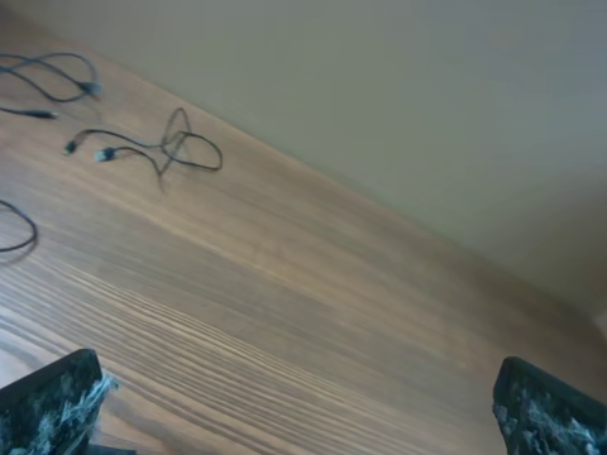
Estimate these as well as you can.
### Is the point at (159, 85) less than 66 cm away from where the picture was taken? Reply YES or NO.
NO

### What's the camera depth reading for the point at (574, 369)? No need to be exact.
I'd estimate 84 cm.

### Measure the point at (159, 85) to the point at (195, 252), straight line. No need to be exact.
That's roughly 46 cm.

